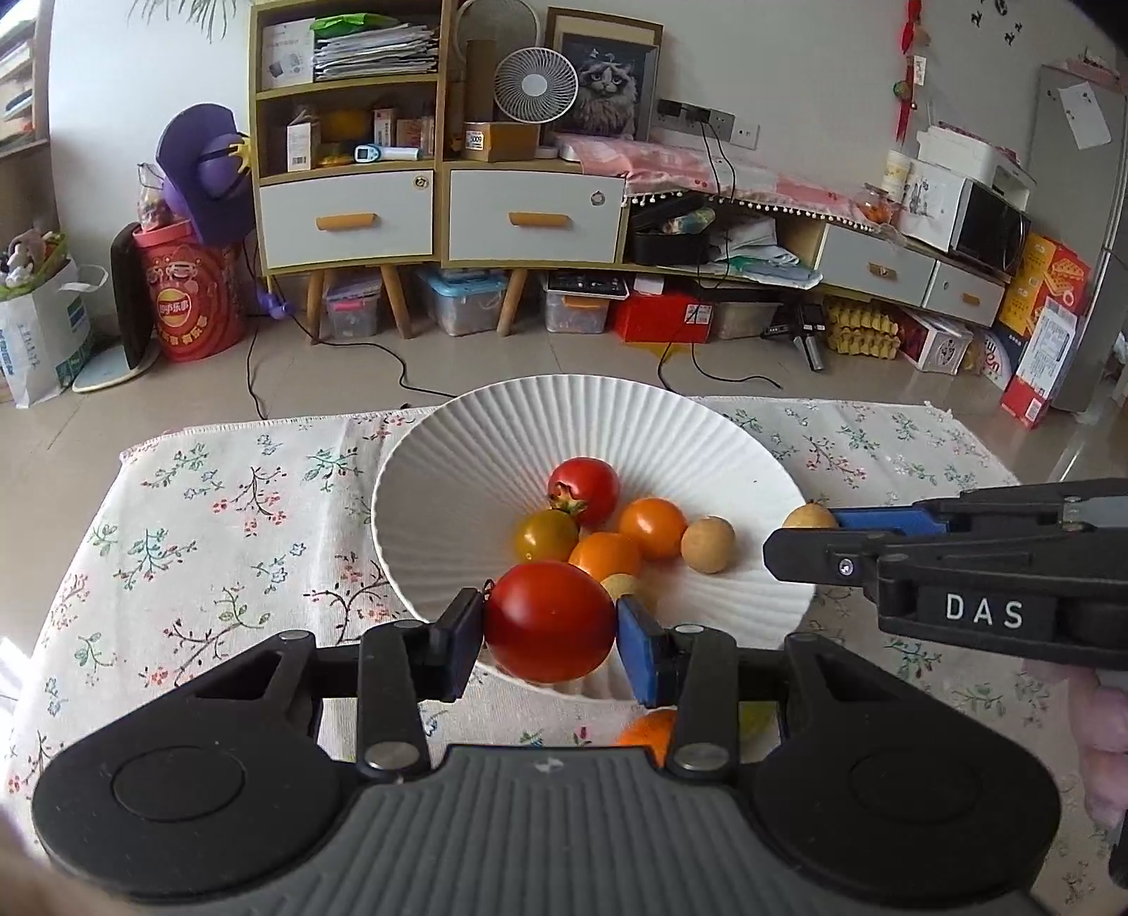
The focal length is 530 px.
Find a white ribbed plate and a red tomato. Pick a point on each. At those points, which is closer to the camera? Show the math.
White ribbed plate: at (456, 485), depth ≈ 25.7 cm
Red tomato: at (550, 618), depth ≈ 13.8 cm
Comparison: 13.8 < 25.7
Answer: red tomato
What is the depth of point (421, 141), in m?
0.89
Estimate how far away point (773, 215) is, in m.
1.10
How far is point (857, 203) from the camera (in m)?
1.10
